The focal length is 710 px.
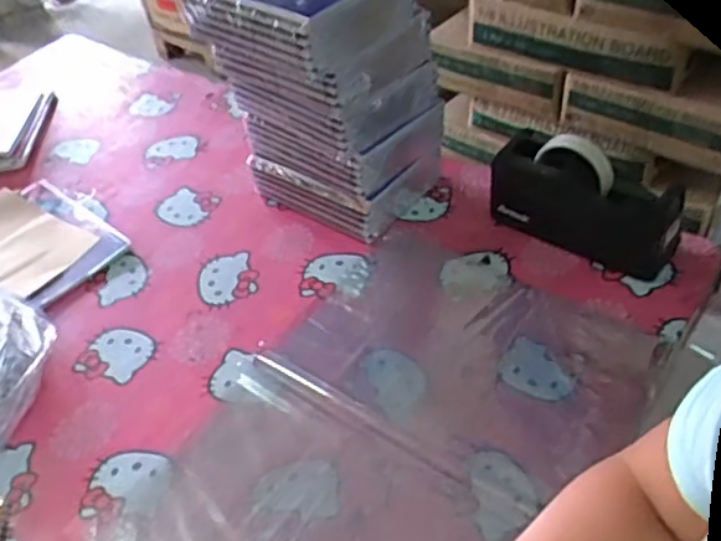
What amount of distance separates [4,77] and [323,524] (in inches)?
38.28

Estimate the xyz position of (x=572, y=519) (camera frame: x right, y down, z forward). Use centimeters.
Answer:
(13.0, 15.2, 43.5)

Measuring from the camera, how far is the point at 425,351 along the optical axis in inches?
28.98

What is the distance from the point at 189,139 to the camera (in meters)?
1.068

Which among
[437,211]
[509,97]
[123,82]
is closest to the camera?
[437,211]

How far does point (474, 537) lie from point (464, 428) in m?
0.104

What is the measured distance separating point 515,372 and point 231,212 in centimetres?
43.5

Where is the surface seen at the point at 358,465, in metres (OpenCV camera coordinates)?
(-0.002, 0.179, 0.653)

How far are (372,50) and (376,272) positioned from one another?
0.243m

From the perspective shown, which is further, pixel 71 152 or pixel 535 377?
pixel 71 152

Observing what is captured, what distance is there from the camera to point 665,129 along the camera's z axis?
158.6 cm

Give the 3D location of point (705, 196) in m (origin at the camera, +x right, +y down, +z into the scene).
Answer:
(0.767, -0.164, 1.584)

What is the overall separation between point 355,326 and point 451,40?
1.421 metres

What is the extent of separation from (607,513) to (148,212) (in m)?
0.700

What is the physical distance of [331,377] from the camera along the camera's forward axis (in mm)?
726

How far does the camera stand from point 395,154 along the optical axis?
831 millimetres

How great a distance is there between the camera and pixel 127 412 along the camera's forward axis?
0.723 m

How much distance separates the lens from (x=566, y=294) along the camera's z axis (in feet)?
2.470

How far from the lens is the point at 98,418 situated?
0.721m

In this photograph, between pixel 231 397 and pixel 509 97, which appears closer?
pixel 231 397

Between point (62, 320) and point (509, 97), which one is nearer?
point (62, 320)

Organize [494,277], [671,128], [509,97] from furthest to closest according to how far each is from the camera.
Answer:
[509,97] → [671,128] → [494,277]

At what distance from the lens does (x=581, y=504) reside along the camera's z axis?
440 millimetres
